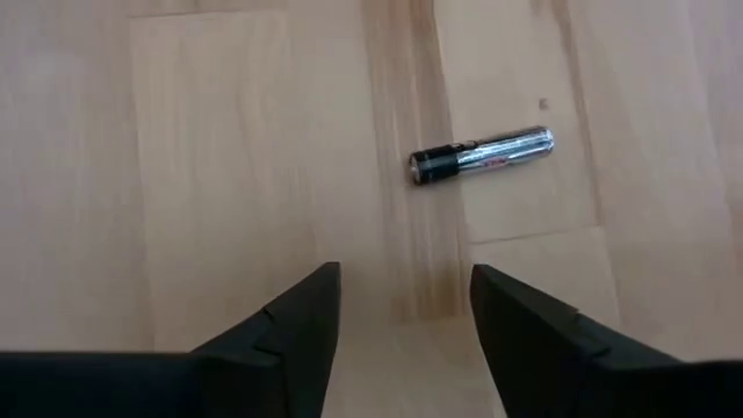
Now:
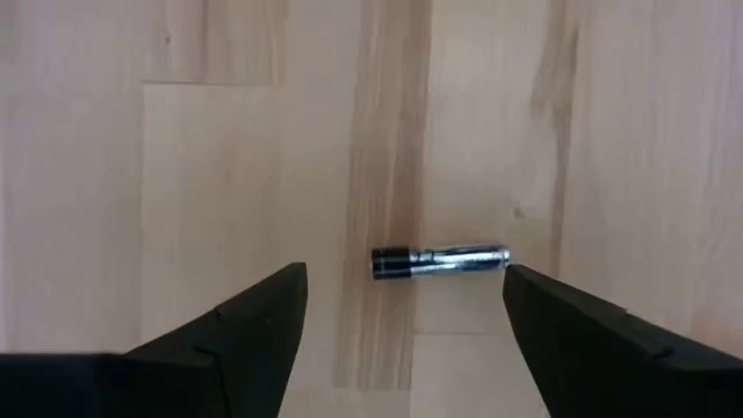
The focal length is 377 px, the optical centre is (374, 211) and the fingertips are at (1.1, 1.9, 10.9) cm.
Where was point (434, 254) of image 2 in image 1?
[479, 145]
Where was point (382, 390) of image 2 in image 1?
[446, 317]
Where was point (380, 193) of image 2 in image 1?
[405, 101]
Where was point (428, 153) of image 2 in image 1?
[444, 61]
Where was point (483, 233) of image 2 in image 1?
[517, 125]
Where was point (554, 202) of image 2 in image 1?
[573, 90]
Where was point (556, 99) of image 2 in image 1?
out of view
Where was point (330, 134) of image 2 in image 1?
[343, 48]
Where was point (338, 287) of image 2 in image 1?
[378, 203]
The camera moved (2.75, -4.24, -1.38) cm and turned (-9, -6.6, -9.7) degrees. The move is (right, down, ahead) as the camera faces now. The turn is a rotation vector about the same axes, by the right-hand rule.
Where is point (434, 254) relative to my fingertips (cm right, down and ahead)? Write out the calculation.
Match in image 1: (479, 145)
Lens distortion: small
Corrected for the turn = (479, 145) rotated by (9, 6.6, 9.7) degrees = (548, 102)
Parallax in y = 102 - 254 = -152 px
Pixels from centre = 102 - 211 = -109 px
Depth = (focal length * move down - pixels from centre * move ahead) / parallax = (377 * (-4.24) - (-109) * (-1.38)) / (-152) = (-1598.48 - 150.42) / (-152) = -1748.9 / (-152) = 11.5 cm
Right of the camera = (x - centre x) * depth / focal length = (434 - 374) * 11.5 / 377 = 1.8 cm
Down from the camera = (y - centre y) * depth / focal length = (254 - 211) * 11.5 / 377 = 1.3 cm
From the fingertips = (right, down, depth) - fingertips = (1.8, 1.3, 11.5) - (1.1, 1.9, 10.9) = (0.7, -0.6, 0.6) cm
Is that point where the fingertips would close? maybe
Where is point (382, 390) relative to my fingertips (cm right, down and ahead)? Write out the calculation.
Match in image 1: (446, 317)
Lens distortion: small
Corrected for the turn = (446, 317) rotated by (9, 6.6, 9.7) degrees = (475, 271)
Parallax in y = 271 - 390 = -119 px
Pixels from centre = 271 - 211 = 60 px
Depth = (focal length * move down - pixels from centre * move ahead) / parallax = (377 * (-4.24) - 60 * (-1.38)) / (-119) = (-1598.48 - (-82.8)) / (-119) = -1515.68 / (-119) = 12.7 cm
Right of the camera = (x - centre x) * depth / focal length = (382 - 374) * 12.7 / 377 = 0.3 cm
Down from the camera = (y - centre y) * depth / focal length = (390 - 211) * 12.7 / 377 = 6.0 cm
From the fingertips = (right, down, depth) - fingertips = (0.3, 6.0, 12.7) - (1.1, 1.9, 10.9) = (-0.8, 4.1, 1.8) cm
Is that point where the fingertips would close? no
